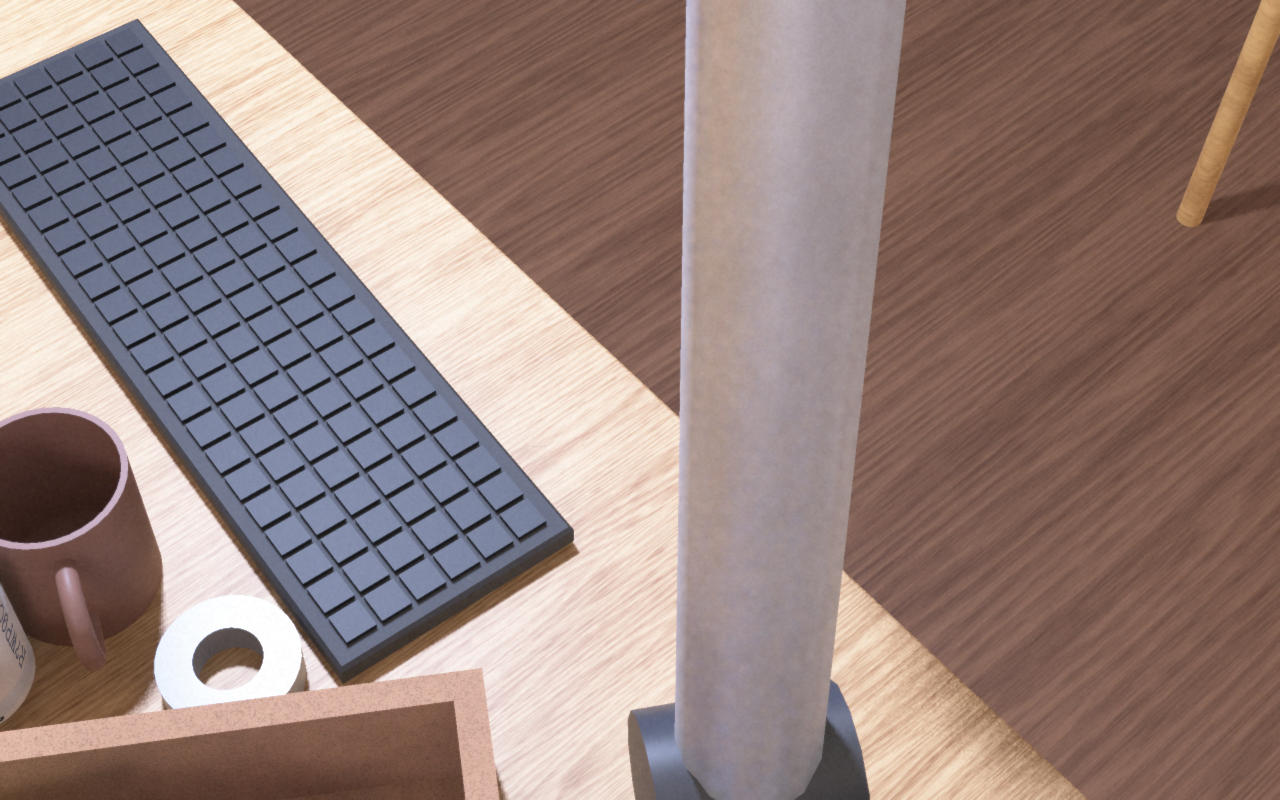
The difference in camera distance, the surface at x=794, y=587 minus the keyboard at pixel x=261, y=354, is -35.0 cm.
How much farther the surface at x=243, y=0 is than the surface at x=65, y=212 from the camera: 122.6 cm.
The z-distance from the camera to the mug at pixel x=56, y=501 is 88.0 cm.
